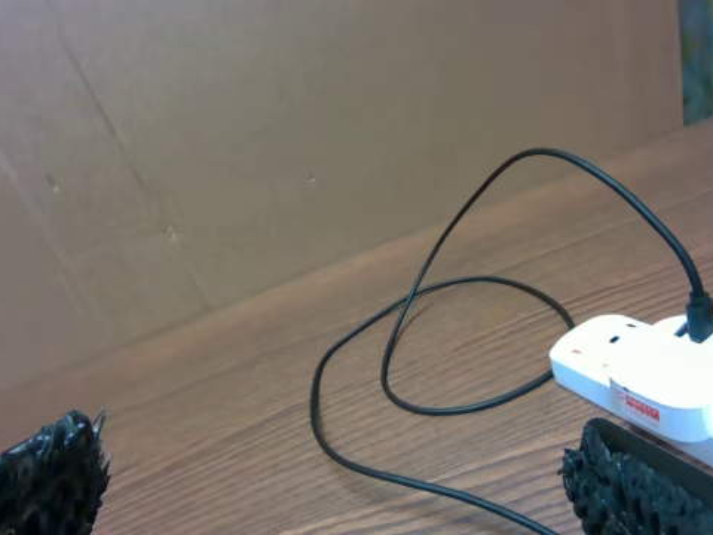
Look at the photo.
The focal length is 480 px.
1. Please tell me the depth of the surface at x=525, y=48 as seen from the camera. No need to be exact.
57 centimetres.
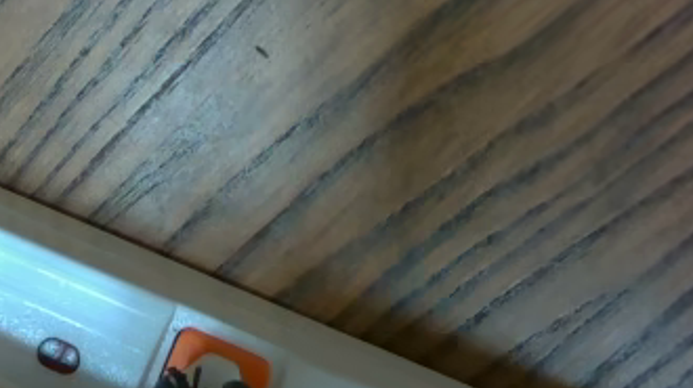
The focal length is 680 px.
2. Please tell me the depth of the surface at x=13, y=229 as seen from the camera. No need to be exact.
10 centimetres.
